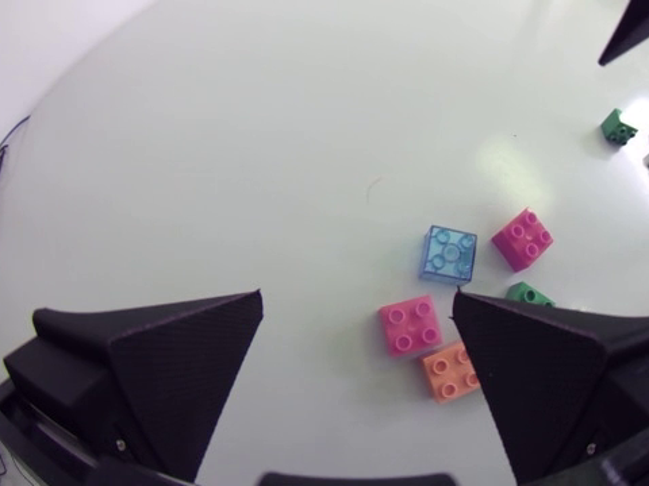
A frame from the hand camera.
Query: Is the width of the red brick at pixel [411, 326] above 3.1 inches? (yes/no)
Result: No
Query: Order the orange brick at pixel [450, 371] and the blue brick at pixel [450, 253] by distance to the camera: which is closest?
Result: The orange brick
